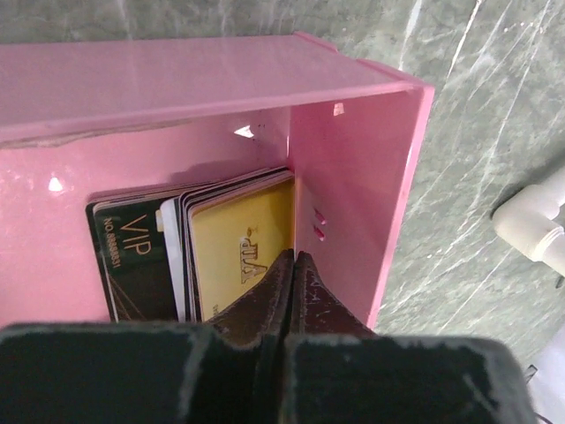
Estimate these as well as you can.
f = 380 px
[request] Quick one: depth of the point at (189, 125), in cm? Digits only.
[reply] 15.2
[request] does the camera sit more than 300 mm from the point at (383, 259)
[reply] No
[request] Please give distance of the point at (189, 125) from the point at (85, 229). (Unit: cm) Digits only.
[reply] 5.7
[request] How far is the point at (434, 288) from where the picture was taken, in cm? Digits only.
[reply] 33.3
